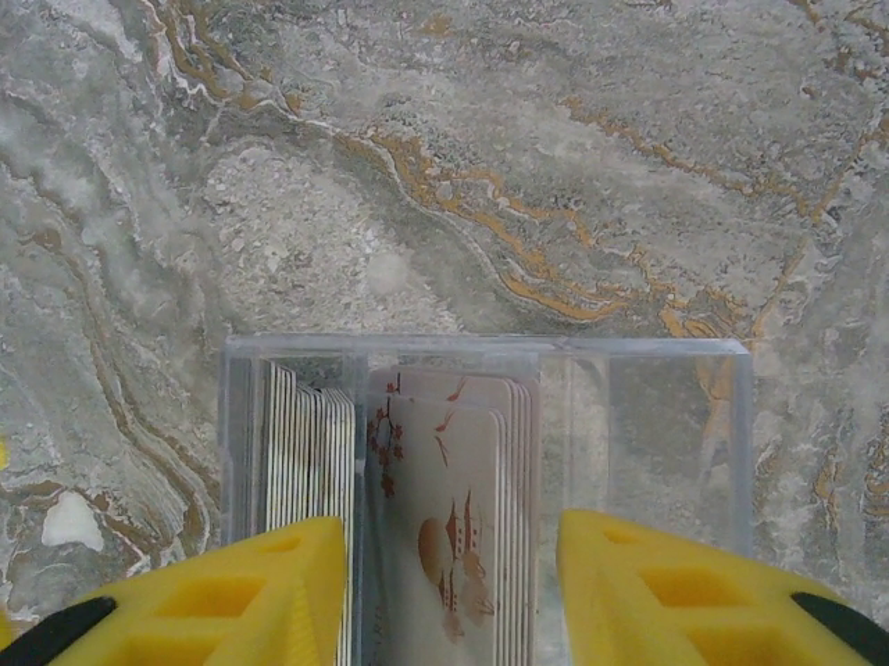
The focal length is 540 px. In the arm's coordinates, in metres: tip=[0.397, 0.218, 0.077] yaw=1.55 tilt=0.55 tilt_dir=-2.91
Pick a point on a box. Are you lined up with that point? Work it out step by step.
Box: at (652, 416)
Spot straight below the gripper: (456, 531)
Gap right in the image ≈ 0.047 m
Gap up in the image ≈ 0.016 m
Image right, in the arm's axes = (cos(yaw), sin(yaw)) = (cos(1.55), sin(1.55)) = (0.021, 1.000)
Image up, in the arm's axes = (-sin(yaw), cos(yaw)) = (-1.000, 0.021)
Move = gap right × image right + gap up × image up = 0.047 × (0.021, 1.000) + 0.016 × (-1.000, 0.021) = (-0.015, 0.047) m
New position = tip + move = (0.397, 0.218) + (-0.015, 0.047) = (0.382, 0.265) m
Distance to move = √((-0.015)² + 0.047²) = 0.049 m
Lined up (within 0.02 m)? 0.049 ≥ 0.02, so no
